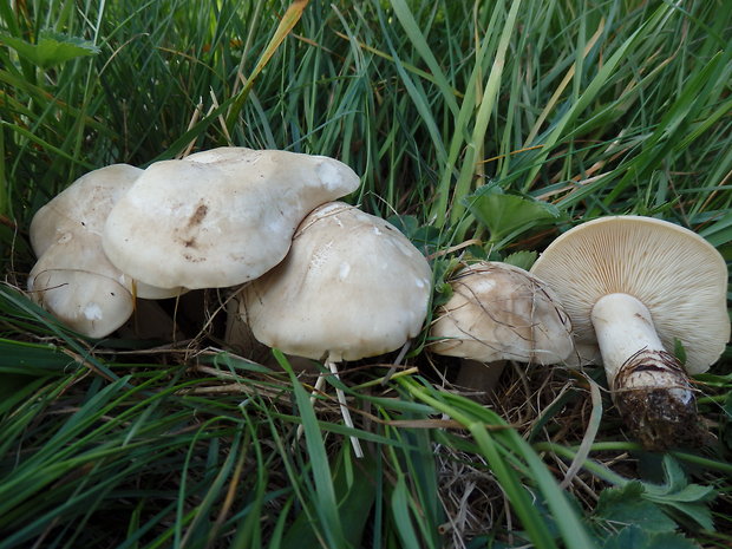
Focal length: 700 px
> Order the white mushroom cap at [219, 214] and the green leaf at [509, 213] by distance to the camera: which is closest?
The white mushroom cap sits closer.
> So how far away from us is the mushroom stem at [645, 374] in this picture? Report lengths in cm.
Roughly 25.9 centimetres from the viewpoint.
> Of point [156, 241] and point [287, 103], which sits deeper in the scene?
The farther one is point [287, 103].
> Give me the range from the camera to the cluster of mushrooms at [383, 280]. Report lengths in cm.
That's 24.5 centimetres.
> Estimate the distance that separates the cluster of mushrooms at [383, 280] and point [156, 241]. Report lengths in cm.
8.0 centimetres or so.
> is the camera less than 70 centimetres away from point [626, 318]
Yes.
> How far off is point [675, 430] from whoever took this picture? Report lengths in cm.
Looks like 24.8 centimetres.
